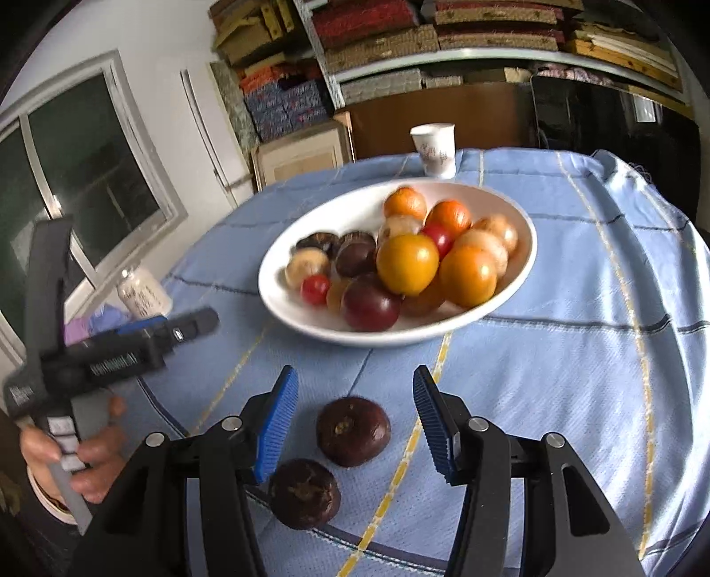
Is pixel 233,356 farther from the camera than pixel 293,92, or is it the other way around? Pixel 293,92
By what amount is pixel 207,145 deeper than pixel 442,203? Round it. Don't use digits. Ninety-five centimetres
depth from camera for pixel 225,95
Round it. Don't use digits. One hundred fourteen centimetres
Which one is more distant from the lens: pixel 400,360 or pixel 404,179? Pixel 404,179
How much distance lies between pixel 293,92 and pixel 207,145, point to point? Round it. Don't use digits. Fifty-seven centimetres
